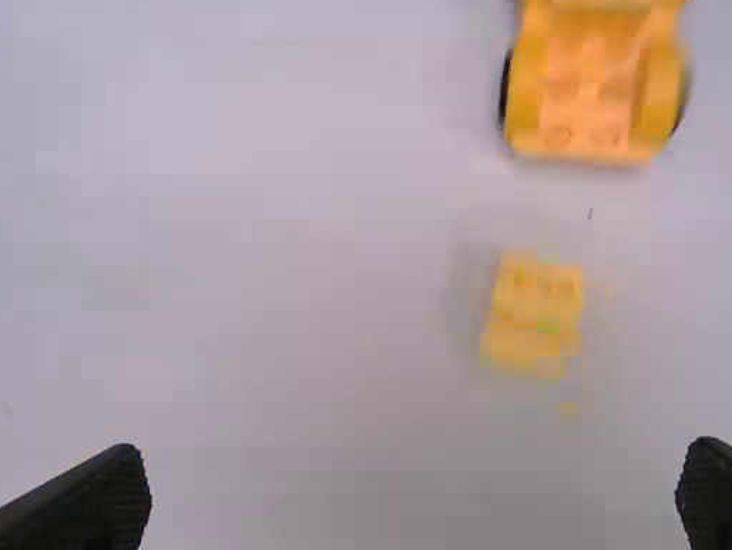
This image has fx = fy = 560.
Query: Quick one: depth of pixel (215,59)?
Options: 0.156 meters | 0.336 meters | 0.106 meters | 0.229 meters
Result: 0.229 meters
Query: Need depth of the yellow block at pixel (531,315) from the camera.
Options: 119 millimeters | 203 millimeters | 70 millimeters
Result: 203 millimeters
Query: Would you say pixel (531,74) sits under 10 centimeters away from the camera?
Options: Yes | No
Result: No
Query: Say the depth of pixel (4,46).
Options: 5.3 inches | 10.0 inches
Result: 10.0 inches
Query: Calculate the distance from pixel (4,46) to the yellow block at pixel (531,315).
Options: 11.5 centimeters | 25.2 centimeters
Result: 25.2 centimeters
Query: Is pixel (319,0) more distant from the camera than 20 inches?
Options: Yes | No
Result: No
